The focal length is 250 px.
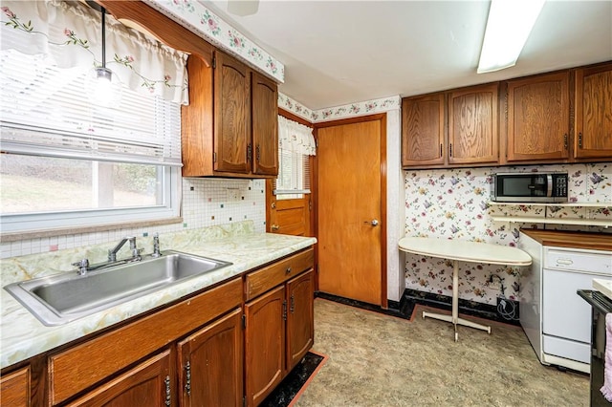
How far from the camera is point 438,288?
2.88 metres

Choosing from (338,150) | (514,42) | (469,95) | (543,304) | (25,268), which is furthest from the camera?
(338,150)

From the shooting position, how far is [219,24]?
4.80ft

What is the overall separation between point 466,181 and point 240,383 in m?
2.74

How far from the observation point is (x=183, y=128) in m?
1.65

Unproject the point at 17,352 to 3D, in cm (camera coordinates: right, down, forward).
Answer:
(-70, 36, 62)

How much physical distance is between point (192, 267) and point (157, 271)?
0.20 meters

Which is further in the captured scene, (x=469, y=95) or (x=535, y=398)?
(x=469, y=95)

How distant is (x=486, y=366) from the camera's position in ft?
6.20

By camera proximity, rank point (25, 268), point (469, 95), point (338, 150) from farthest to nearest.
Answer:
point (338, 150) > point (469, 95) > point (25, 268)

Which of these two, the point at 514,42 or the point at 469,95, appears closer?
the point at 514,42

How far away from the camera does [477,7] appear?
1.35m

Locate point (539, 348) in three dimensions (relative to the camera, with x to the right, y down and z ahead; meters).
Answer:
(1.77, 1.10, 1.93)

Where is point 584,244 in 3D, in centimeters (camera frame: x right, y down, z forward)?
(195, 28, 178)

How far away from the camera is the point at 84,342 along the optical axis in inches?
29.7

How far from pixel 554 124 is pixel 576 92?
261 mm

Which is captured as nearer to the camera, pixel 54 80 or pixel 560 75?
pixel 54 80

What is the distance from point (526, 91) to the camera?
2.18 m

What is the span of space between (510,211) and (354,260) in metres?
1.64

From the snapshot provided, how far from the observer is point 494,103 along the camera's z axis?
7.54 feet

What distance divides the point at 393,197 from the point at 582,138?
1.51 metres

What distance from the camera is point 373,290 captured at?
9.40 feet

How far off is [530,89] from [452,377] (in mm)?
2392
